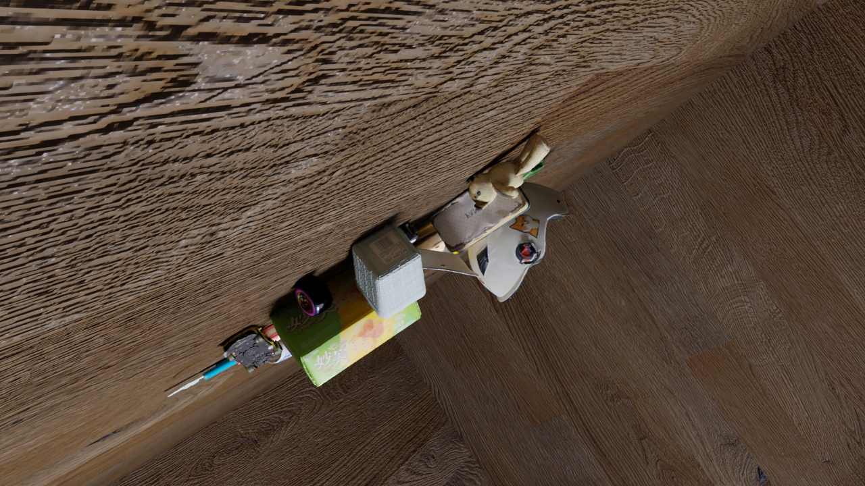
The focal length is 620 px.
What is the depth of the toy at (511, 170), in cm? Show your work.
Edges: (474, 201), (550, 148)
Real size ≈ 15.2 cm
Apparent size = √((550 - 474)² + (201 - 148)²) = 93 px
Depth = focal length · real size / apparent size = 620 · 15.2 / 93 = 101.3 cm
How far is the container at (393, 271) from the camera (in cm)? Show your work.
Edges: (368, 236), (409, 305)
Real size ≈ 12.4 cm
Apparent size = √((409 - 368)² + (305 - 236)²) = 80 px
Depth = focal length · real size / apparent size = 620 · 12.4 / 80 = 96.1 cm
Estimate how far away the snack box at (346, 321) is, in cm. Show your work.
Edges: (307, 376), (416, 302)
Real size ≈ 22.2 cm
Apparent size = √((416 - 307)² + (376 - 302)²) = 132 px
Depth = focal length · real size / apparent size = 620 · 22.2 / 132 = 104.3 cm
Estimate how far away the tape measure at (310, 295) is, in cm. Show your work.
Edges: (302, 277), (322, 312)
Real size ≈ 6.1 cm
Apparent size = √((322 - 302)² + (312 - 277)²) = 40 px
Depth = focal length · real size / apparent size = 620 · 6.1 / 40 = 94.5 cm
